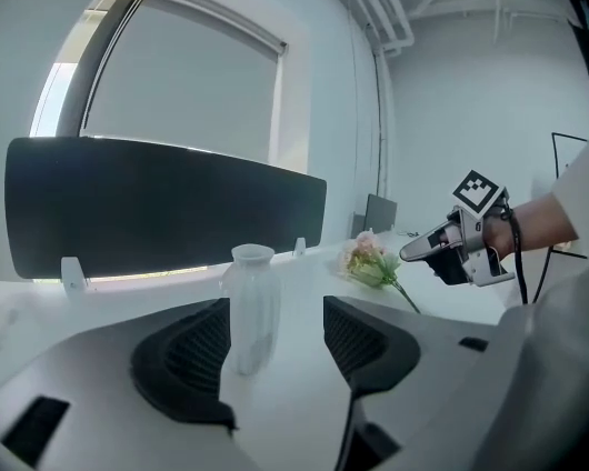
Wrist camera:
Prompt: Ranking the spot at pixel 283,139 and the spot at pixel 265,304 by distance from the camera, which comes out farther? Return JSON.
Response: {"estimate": "spot at pixel 283,139"}

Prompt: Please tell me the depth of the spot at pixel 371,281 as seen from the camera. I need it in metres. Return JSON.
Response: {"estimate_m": 0.352}

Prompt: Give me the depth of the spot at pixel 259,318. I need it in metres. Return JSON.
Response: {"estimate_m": 0.141}

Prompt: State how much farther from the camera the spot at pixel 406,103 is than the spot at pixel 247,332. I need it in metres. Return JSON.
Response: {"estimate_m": 1.110}

